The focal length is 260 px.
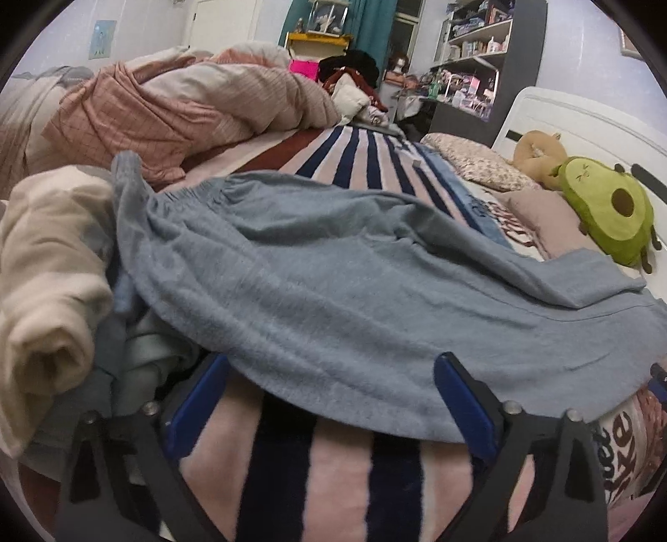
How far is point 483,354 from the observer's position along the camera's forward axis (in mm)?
194

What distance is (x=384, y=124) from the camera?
161.3 cm

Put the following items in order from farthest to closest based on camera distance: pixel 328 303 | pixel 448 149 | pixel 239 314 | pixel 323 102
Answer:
pixel 448 149
pixel 323 102
pixel 328 303
pixel 239 314

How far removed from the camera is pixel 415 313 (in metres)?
0.216

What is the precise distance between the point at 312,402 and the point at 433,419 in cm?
7.2

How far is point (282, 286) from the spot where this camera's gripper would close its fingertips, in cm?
4.1

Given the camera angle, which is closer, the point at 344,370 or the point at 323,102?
the point at 344,370

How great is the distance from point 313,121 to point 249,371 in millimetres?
900

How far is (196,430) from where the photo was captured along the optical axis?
69 millimetres

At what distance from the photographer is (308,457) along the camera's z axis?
11.7 cm

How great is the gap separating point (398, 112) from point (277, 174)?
6.371 feet

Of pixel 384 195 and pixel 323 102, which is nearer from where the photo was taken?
pixel 384 195

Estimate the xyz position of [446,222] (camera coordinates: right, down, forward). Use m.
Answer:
(0.132, -0.066, 0.270)

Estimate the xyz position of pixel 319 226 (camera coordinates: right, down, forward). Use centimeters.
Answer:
(-1.3, -5.4, 25.2)

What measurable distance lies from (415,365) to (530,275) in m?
0.245

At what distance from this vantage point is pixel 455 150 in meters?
0.859

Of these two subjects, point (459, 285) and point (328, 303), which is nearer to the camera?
point (328, 303)

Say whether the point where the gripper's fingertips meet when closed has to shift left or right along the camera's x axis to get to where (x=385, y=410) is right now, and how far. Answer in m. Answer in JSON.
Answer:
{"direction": "right", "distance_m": 0.029}

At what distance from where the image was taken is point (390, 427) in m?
0.116

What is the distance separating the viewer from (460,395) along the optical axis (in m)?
0.080

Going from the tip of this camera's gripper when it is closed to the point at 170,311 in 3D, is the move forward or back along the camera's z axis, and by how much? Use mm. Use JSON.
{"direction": "back", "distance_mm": 33}

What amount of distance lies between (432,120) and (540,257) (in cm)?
110.5

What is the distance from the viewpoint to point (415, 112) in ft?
4.500

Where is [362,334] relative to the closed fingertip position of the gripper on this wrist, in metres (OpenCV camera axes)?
(0.018, -0.003, 0.018)

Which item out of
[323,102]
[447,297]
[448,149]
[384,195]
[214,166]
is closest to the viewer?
[447,297]

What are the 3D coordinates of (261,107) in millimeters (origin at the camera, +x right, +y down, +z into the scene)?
(-182, -445, 532)
